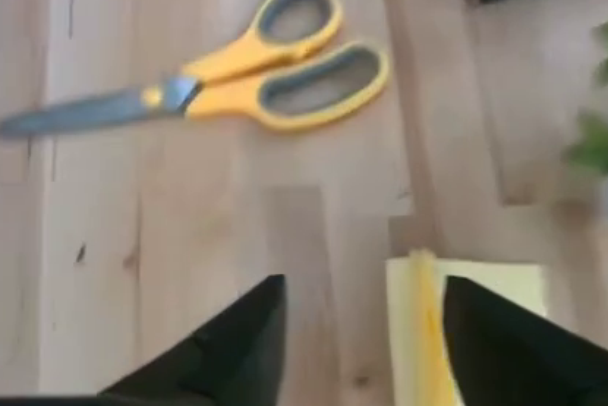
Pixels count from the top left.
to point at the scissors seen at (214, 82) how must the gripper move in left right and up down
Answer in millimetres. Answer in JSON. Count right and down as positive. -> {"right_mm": -68, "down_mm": -35}
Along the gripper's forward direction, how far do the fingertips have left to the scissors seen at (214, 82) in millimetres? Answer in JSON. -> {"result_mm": 149}
